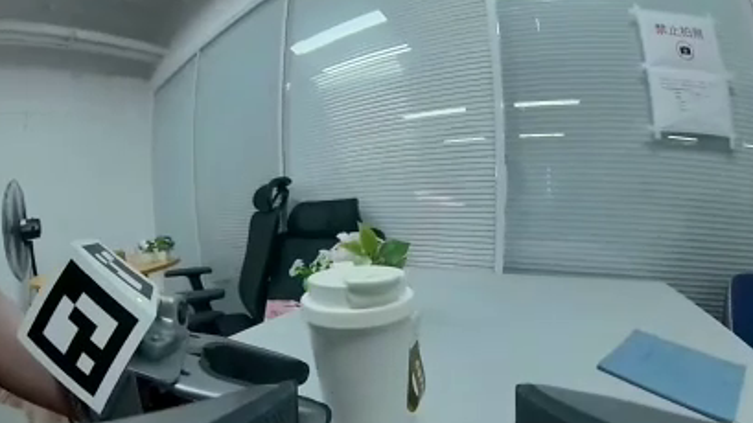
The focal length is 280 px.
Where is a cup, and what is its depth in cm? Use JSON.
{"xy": [358, 311], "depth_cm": 17.8}
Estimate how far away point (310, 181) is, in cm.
134.5
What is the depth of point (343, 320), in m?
0.179
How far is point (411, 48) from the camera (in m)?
1.015
